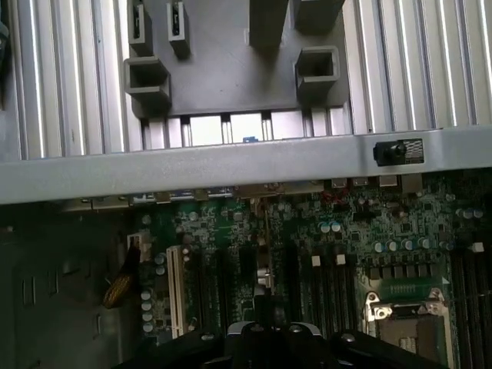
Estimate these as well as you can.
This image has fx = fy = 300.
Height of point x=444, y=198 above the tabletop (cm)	2.1
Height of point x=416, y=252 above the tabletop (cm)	2.1
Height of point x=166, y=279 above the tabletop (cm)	2.2
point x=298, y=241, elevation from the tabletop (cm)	1.9
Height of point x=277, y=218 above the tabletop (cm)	1.9
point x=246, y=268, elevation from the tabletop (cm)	1.9
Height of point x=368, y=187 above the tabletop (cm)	2.5
